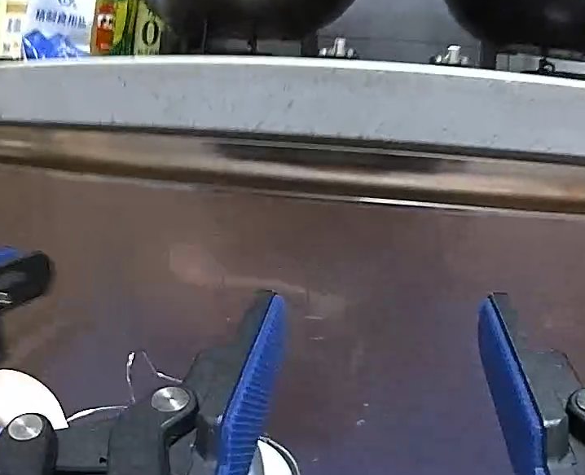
Estimate how far from the lens the spot at (446,418) is. Reply in plain English. From the viewpoint of this photo, the spot at (446,418) is 32.7 cm away.
How far into the scene is the spot at (102,345), counting from the camera? Reply in plain English. The depth of the spot at (102,345) is 37.7 cm.
Estimate how far from the lens the spot at (252,42) is. Reply in plain English. Measured from the camera, the spot at (252,42) is 59.2 cm away.
How far off is the spot at (228,294) from whoever took this picture? Reply in plain English. Relative to the camera, the spot at (228,294) sits at a depth of 33.6 cm.
